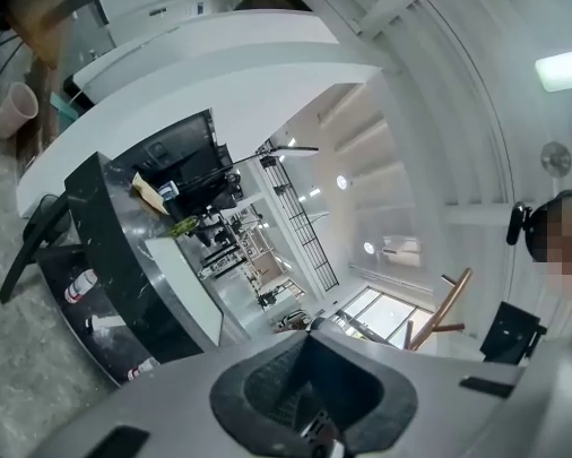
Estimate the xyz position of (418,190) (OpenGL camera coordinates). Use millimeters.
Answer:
(1268, 402, -1360)

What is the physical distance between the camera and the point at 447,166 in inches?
47.46

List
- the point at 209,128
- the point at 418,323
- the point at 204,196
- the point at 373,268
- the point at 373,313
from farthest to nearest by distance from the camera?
the point at 373,268 > the point at 373,313 > the point at 418,323 > the point at 204,196 > the point at 209,128

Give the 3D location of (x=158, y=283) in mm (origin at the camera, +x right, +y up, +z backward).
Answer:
(-373, -148, -427)

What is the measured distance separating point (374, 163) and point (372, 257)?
3.353 metres

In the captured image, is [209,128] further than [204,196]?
No

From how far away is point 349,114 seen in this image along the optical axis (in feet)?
14.830

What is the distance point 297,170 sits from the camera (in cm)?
615.3

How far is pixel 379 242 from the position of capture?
544.5 centimetres

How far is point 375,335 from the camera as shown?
3.832 meters

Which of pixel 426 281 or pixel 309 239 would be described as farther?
pixel 309 239

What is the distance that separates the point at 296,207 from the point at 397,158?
3.659m

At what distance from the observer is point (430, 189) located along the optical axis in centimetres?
126.1

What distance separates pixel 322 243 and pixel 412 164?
204.53 inches

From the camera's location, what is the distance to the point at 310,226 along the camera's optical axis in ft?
20.778

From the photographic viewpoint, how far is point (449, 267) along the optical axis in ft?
4.437

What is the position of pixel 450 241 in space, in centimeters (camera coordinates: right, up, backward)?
(167.4, -9.1, -128.9)

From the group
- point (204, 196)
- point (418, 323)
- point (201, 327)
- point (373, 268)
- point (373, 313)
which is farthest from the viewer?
point (373, 268)

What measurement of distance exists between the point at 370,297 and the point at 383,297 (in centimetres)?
50.3

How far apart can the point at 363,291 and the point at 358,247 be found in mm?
1753

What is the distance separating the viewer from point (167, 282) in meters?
0.485

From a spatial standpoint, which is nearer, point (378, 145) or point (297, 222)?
point (378, 145)

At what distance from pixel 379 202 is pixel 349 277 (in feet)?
10.768
